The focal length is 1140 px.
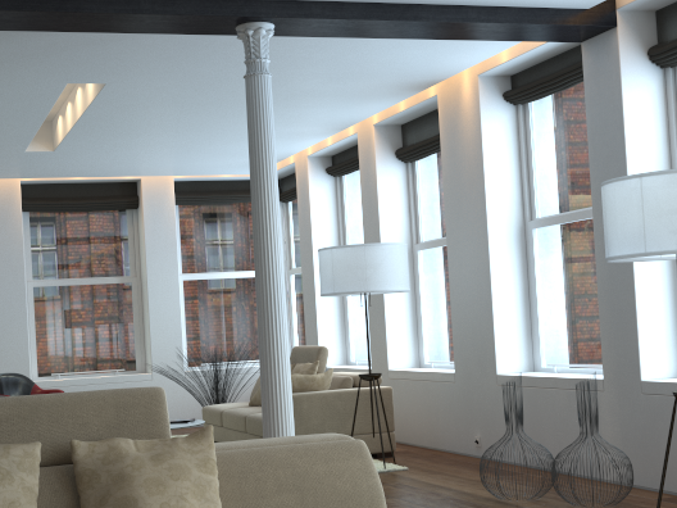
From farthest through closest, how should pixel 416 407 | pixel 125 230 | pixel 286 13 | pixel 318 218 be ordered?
1. pixel 125 230
2. pixel 318 218
3. pixel 416 407
4. pixel 286 13

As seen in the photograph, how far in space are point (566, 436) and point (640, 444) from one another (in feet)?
2.74

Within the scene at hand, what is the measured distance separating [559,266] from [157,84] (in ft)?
10.8

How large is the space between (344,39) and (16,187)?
6586mm

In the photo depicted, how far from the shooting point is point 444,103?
9.54m

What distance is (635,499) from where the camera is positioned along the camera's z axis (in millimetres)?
6826

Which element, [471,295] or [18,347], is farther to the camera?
[18,347]

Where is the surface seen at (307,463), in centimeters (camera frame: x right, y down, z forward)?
(-12, 79, 424)

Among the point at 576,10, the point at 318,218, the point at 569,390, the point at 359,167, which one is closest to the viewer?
the point at 576,10

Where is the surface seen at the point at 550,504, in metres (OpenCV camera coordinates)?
(1.25, 1.48, 6.78)

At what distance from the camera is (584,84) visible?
25.2 ft

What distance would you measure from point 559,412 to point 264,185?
290cm

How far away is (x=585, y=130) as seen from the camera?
8342mm

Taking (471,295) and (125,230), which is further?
(125,230)

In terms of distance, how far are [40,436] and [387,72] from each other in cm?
528

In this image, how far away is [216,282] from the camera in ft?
46.1

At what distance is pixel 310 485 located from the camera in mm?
4189

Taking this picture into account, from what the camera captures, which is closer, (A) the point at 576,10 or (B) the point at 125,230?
(A) the point at 576,10

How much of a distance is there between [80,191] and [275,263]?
24.5 feet

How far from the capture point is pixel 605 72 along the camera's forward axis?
294 inches

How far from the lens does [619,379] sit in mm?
7404

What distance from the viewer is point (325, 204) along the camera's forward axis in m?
12.7

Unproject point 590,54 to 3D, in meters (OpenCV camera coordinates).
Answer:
(1.63, -1.29, 7.62)
